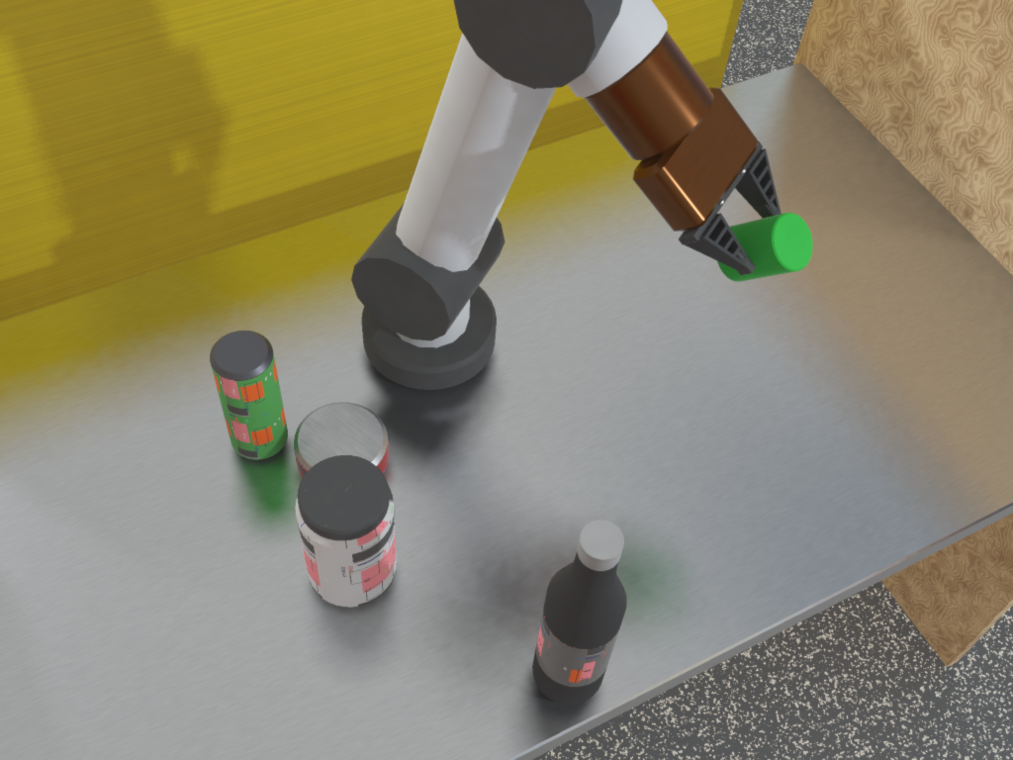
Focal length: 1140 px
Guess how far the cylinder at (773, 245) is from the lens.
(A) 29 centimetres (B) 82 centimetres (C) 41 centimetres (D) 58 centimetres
(B) 82 centimetres
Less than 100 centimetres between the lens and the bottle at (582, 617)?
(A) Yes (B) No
(A) Yes
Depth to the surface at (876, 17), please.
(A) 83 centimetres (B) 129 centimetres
(B) 129 centimetres
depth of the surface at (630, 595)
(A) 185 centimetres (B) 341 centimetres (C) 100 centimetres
(C) 100 centimetres
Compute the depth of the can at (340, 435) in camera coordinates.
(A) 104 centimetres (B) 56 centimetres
(A) 104 centimetres
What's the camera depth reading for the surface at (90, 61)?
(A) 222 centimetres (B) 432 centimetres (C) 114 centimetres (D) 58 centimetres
(C) 114 centimetres
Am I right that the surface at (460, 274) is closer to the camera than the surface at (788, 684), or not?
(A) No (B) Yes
(B) Yes
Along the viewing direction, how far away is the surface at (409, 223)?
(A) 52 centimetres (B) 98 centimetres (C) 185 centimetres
(B) 98 centimetres
